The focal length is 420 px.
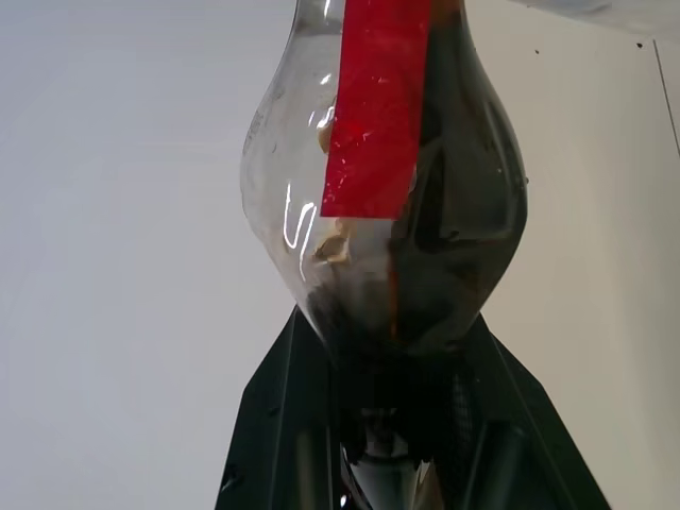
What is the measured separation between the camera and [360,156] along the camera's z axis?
2.29 inches

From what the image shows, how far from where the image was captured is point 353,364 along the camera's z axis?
0.067 metres

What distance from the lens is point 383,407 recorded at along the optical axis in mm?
70

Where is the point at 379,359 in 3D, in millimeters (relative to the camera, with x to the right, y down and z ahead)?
(6, 16, 66)

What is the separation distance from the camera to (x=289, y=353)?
69 millimetres

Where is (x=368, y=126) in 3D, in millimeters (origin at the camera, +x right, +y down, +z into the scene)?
(4, -18, 58)

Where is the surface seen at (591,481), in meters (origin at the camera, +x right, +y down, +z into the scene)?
(0.036, 0.032, 0.058)

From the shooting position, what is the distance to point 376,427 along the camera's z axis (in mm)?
72

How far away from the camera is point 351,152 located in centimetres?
5.8

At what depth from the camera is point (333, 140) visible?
2.30 inches

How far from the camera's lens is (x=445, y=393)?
2.75 inches

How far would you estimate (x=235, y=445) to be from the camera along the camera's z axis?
0.060 m
